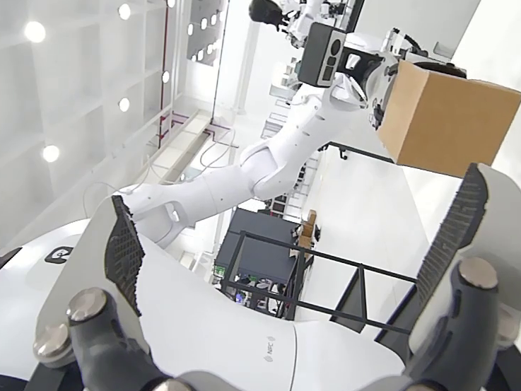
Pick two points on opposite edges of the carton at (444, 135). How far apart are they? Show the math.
Real span: about 7.9 cm
Endpoints: (435, 172), (459, 78)
Span in the image = sqrt((459 - 435)^2 + (172 - 78)^2) = 97 px
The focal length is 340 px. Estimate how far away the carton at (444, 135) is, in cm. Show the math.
Depth = focal length * real span / span in the image = 340 * 7.9 / 97 = 27.7 cm
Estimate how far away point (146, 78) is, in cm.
573.5
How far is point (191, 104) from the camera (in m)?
6.30
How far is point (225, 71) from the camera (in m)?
6.19
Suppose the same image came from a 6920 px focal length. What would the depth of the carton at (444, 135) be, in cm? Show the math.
Depth = focal length * real span / span in the image = 6920 * 7.9 / 97 = 563.6 cm
